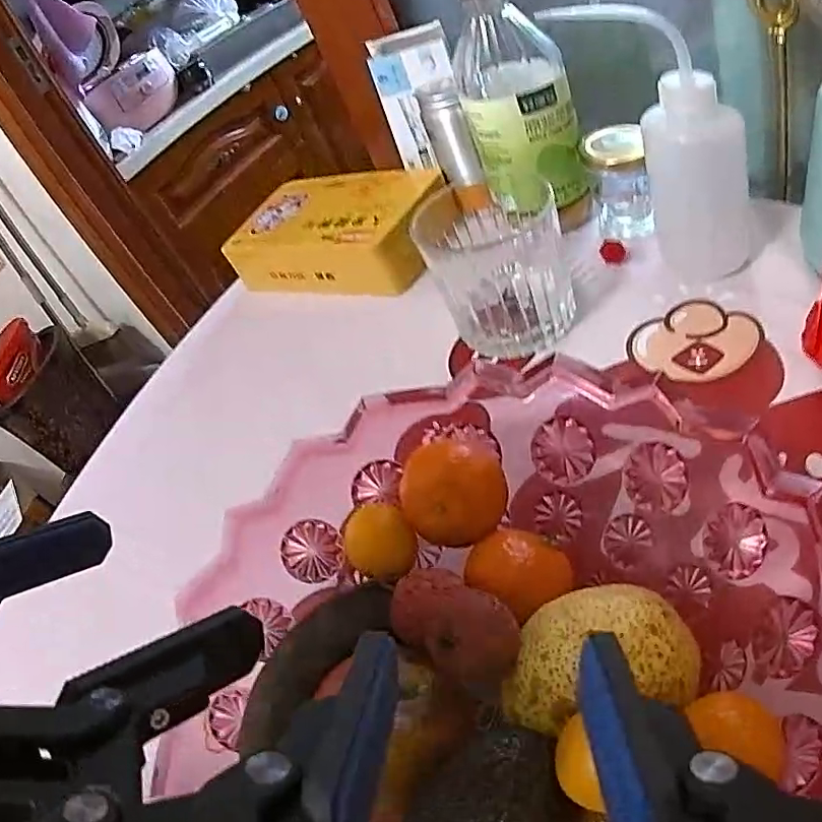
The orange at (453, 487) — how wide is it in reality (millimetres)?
44
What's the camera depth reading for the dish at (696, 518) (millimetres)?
237
